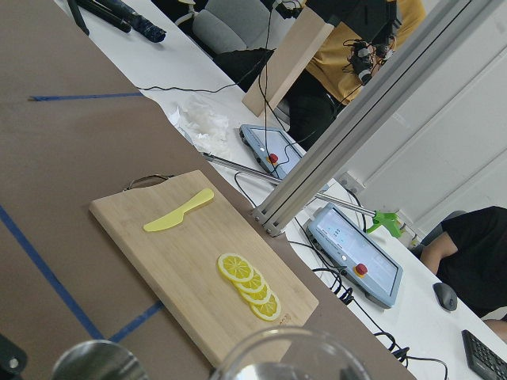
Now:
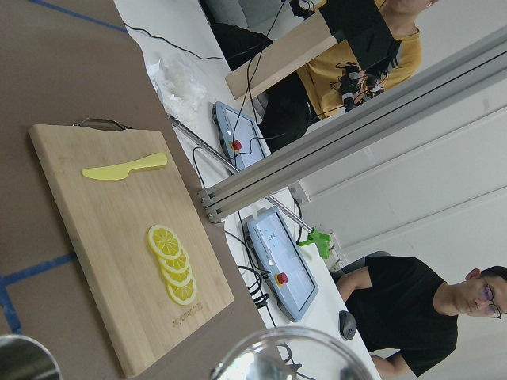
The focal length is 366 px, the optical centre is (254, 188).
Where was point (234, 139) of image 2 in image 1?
[269, 153]
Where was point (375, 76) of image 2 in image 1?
[383, 43]
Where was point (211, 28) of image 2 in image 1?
[214, 62]
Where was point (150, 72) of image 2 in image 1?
[173, 121]
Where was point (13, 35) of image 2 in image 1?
[51, 133]
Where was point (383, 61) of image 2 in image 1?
[386, 26]
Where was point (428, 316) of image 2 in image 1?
out of view
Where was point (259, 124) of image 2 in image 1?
[288, 131]
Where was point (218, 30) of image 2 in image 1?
[221, 61]
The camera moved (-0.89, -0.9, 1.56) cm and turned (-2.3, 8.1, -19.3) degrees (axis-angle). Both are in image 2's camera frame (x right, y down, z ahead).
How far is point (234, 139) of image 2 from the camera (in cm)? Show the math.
In image 1: (269, 153)
Lens distortion: small
With the camera's turn undone = (269, 153) rotated by (2.3, -8.1, 19.3) degrees = (231, 137)
Shift in x = 231 - 234 = -3 px, too small to triangulate
Estimated depth ≈ 111.2 cm
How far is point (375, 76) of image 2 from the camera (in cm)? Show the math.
In image 1: (383, 43)
Lens distortion: small
With the camera's turn undone = (383, 43) rotated by (2.3, -8.1, 19.3) degrees = (371, 74)
Shift in x = 371 - 375 = -4 px, too small to triangulate
Estimated depth ≈ 115.7 cm
